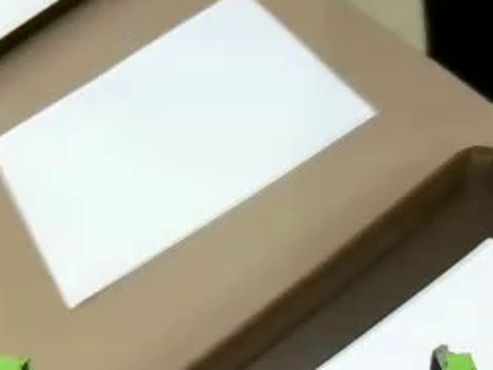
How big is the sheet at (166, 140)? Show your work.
Actual size ~ 29.7 cm
Edges: (28, 227), (311, 51)
Size in pixels = sqrt((311 - 28)**2 + (227 - 51)**2) = 333 px
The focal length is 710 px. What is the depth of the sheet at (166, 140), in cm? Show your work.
Depth = focal length * actual size / size in pixels = 710 * 29.7 / 333 = 63.3 cm
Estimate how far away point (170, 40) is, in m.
0.691
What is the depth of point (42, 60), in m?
0.723
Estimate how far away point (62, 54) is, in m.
0.720
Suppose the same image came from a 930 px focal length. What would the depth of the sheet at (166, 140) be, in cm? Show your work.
Depth = focal length * actual size / size in pixels = 930 * 29.7 / 333 = 82.9 cm
